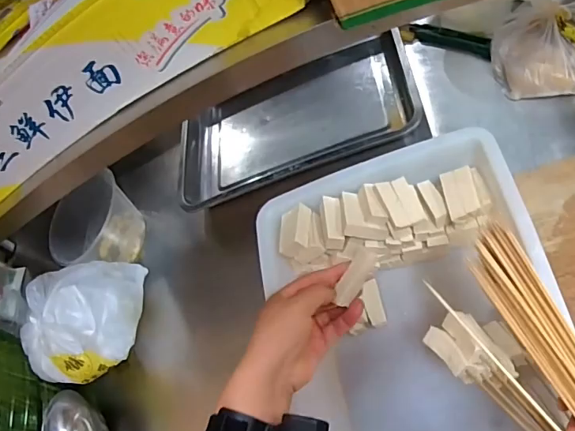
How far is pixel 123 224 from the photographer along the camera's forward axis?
83.9 cm

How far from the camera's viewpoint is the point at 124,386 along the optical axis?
2.342 ft

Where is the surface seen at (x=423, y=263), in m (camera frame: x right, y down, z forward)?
(0.152, 0.054, 0.529)

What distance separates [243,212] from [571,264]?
459 mm

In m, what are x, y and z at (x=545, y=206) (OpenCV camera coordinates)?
(0.295, -0.014, 0.506)

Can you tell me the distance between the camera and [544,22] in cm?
58.4

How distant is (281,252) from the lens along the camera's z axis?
0.52m

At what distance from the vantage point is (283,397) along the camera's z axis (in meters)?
0.38

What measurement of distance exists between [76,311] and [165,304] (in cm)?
17.2

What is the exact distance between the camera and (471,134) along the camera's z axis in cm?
47.9

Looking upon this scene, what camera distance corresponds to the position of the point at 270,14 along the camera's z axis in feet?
1.37

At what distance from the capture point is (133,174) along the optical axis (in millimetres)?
875

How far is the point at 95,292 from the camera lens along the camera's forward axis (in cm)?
65.0

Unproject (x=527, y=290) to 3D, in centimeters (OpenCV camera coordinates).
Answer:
(16.0, 5.0, 29.5)
